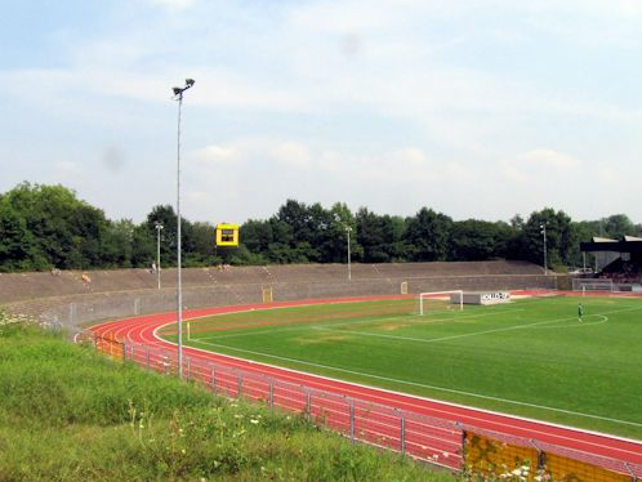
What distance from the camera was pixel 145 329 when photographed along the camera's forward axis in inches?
1807

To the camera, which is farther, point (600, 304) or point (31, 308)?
point (600, 304)

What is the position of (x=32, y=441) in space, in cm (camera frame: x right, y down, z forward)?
(-489, 341, 1005)

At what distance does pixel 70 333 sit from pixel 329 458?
29.5 metres

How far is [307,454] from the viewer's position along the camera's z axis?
9416 mm

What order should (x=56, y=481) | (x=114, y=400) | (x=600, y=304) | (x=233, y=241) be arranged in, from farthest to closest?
(x=600, y=304) > (x=233, y=241) > (x=114, y=400) > (x=56, y=481)

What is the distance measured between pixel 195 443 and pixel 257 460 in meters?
1.13

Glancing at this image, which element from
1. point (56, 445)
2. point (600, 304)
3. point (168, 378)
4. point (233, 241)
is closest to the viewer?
point (56, 445)

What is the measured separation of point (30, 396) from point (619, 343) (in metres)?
32.5

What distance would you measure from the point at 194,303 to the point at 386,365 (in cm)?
3598

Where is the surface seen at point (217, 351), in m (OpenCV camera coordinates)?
(-6.14, 6.52, 35.21)

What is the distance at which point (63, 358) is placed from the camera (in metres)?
16.9

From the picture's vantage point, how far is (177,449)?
9.23 meters

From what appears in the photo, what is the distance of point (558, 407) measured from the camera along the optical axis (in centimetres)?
2132

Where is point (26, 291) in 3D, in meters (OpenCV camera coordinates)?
(-27.12, 4.70, 54.28)

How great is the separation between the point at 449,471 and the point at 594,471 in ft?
11.4

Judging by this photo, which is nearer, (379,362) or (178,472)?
(178,472)

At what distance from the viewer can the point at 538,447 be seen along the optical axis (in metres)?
12.0

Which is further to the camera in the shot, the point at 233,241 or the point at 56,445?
the point at 233,241

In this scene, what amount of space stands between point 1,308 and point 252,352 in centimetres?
1419

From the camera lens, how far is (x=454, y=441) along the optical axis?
56.9ft

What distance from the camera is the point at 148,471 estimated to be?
877 cm

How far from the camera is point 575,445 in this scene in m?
17.5
